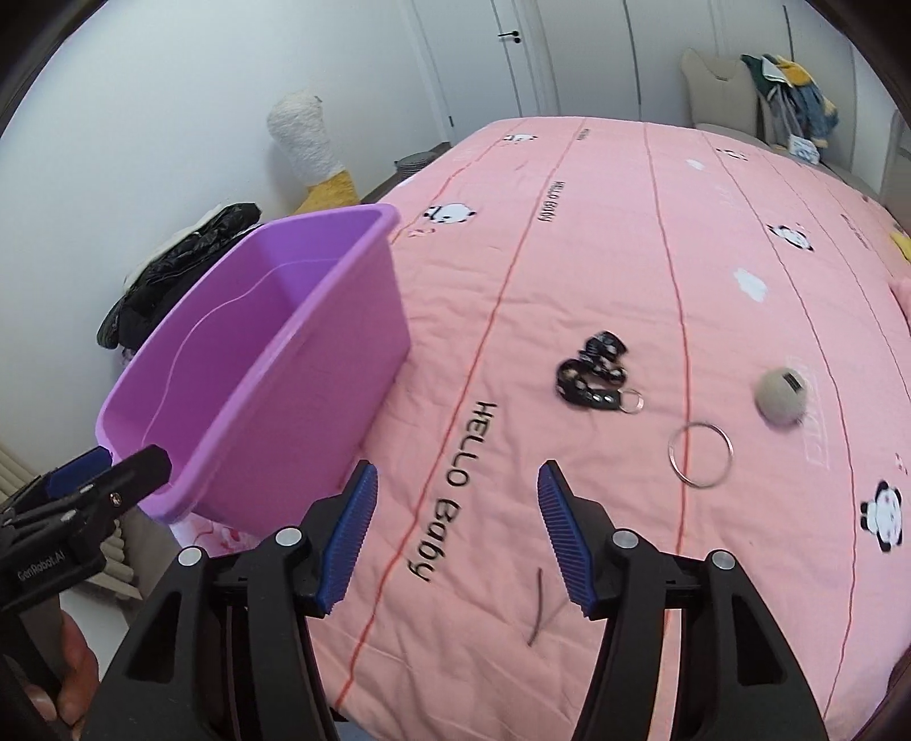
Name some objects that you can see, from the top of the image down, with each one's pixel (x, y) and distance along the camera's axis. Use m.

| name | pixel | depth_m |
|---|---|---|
| black beaded keychain | [600, 353] | 0.361 |
| purple plastic bin | [262, 389] | 0.205 |

